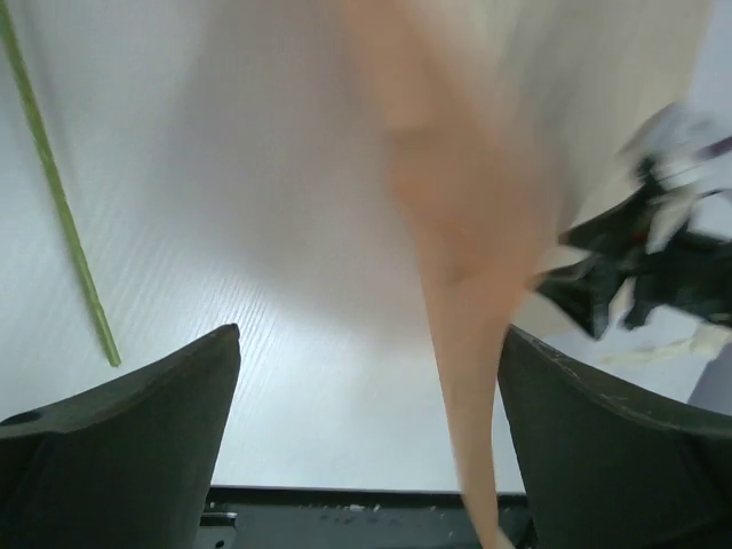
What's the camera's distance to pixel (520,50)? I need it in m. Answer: 0.320
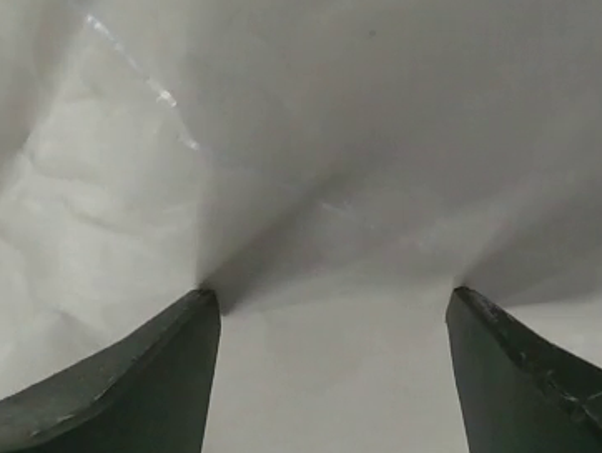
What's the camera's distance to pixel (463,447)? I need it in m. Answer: 0.190
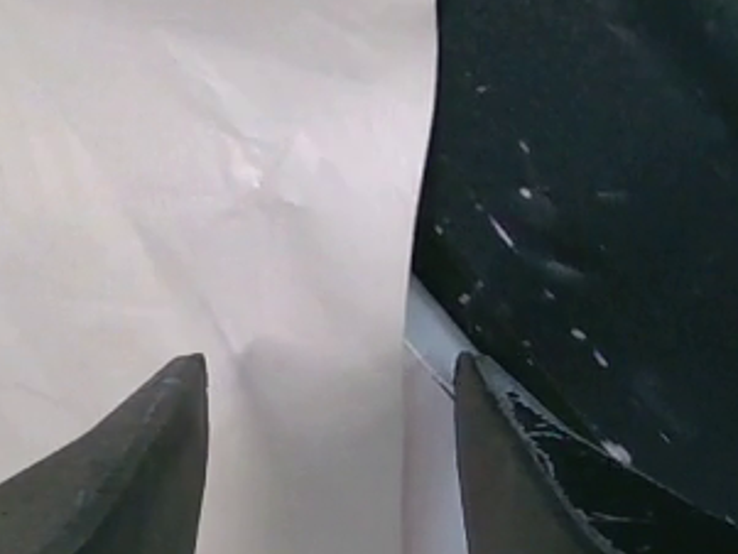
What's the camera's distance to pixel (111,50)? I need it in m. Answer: 0.153
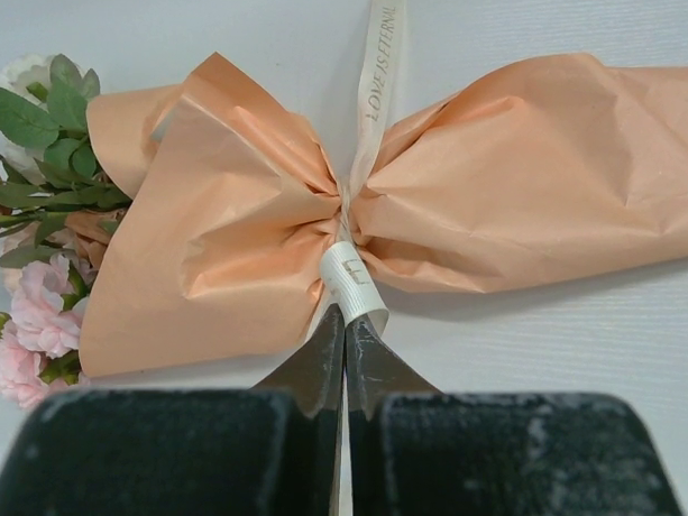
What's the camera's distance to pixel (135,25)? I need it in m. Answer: 0.386
